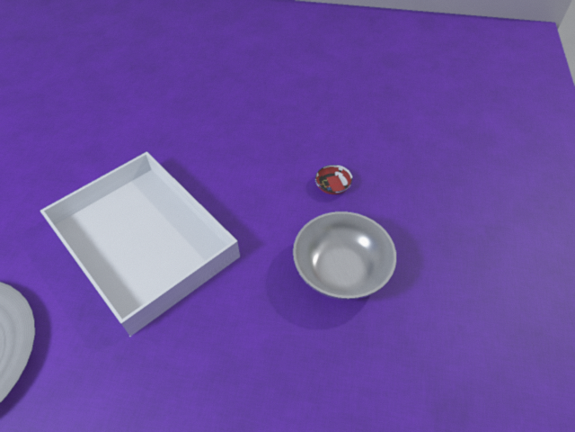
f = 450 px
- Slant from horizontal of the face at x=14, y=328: 16°
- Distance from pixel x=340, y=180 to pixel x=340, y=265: 15.3 cm
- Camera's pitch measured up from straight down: 38°
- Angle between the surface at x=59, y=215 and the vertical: 1°
